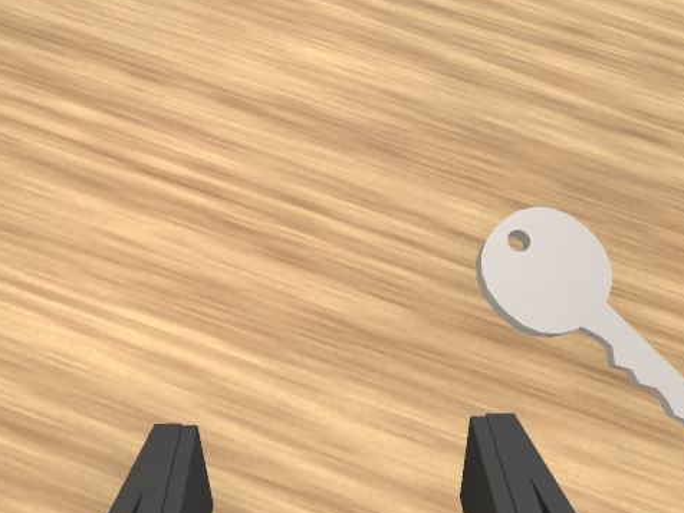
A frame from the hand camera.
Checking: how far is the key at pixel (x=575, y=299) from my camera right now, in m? Around 0.107 m.
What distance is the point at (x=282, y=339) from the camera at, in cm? Roughly 10.4 cm.
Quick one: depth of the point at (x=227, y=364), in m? It's about 0.102 m away.
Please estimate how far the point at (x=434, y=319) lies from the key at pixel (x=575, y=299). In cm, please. Somewhere around 2.4 cm.
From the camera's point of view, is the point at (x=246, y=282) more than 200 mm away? No.
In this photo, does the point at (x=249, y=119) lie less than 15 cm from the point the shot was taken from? Yes.
